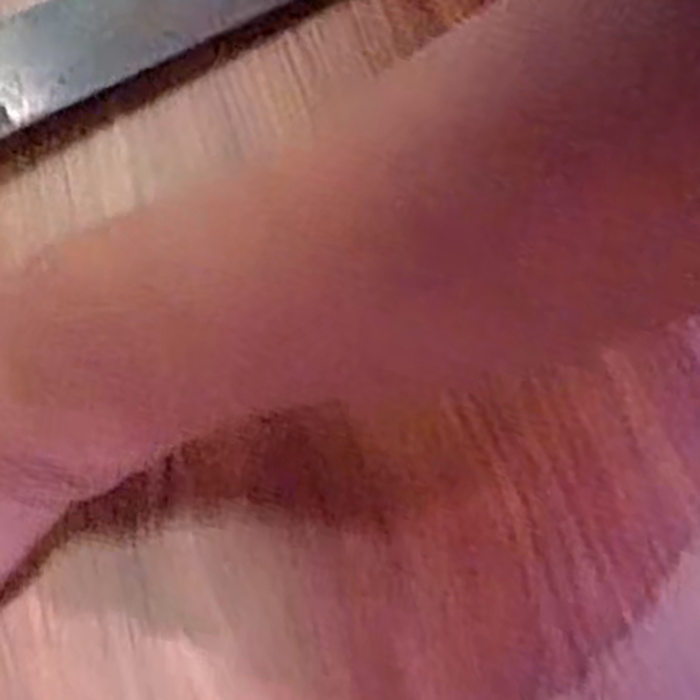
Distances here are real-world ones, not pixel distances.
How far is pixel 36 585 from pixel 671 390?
19.9 cm

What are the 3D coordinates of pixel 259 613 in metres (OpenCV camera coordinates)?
(-0.026, 0.073, 0.310)

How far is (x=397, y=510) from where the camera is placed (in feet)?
1.075

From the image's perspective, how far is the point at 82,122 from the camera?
38.2 cm

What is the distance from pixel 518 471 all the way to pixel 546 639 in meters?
0.047

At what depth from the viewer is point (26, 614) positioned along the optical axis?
0.305 meters

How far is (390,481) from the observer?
0.330 metres

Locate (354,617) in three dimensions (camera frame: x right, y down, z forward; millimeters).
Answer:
(0, 74, 313)

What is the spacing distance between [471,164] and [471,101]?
2.6 cm

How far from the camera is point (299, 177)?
374 millimetres

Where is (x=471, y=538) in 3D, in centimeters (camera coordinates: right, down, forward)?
(3.4, 5.4, 32.7)

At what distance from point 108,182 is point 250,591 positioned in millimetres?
152

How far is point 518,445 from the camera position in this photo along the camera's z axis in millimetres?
337

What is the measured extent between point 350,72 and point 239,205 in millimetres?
69

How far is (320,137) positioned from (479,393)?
108 millimetres

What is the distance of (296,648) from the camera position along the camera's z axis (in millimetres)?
307

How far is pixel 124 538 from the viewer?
0.315m

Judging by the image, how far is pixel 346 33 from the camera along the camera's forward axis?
40.4 cm
